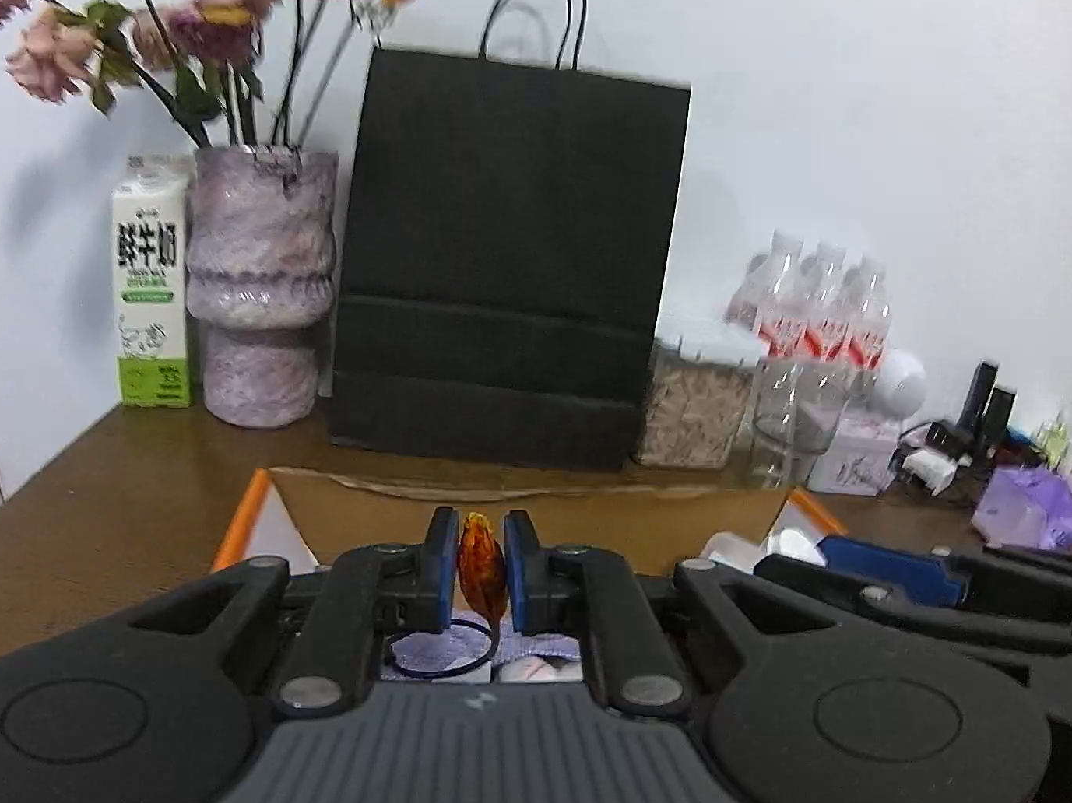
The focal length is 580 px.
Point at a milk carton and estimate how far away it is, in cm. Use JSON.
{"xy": [151, 295], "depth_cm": 45.5}
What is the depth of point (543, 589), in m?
0.10
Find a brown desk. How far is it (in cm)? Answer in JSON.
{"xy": [99, 505], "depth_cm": 33.9}
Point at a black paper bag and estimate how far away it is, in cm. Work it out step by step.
Position in the image: (511, 264)
Endpoints: (343, 240), (662, 286)
Apparent size = √((662 − 343)² + (286 − 240)²) = 322 px
Actual size ≈ 25.1 cm
Distance from the camera = focal length × actual size / apparent size = 580 × 25.1 / 322 = 45.2 cm
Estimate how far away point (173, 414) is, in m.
0.48
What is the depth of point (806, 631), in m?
0.07
